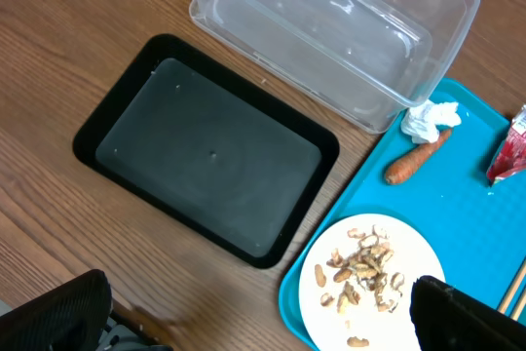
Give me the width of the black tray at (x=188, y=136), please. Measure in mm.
191
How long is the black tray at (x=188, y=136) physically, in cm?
28
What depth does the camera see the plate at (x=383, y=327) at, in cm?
38
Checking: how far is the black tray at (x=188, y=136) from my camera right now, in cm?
40
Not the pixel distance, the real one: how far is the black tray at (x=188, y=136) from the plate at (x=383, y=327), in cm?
34
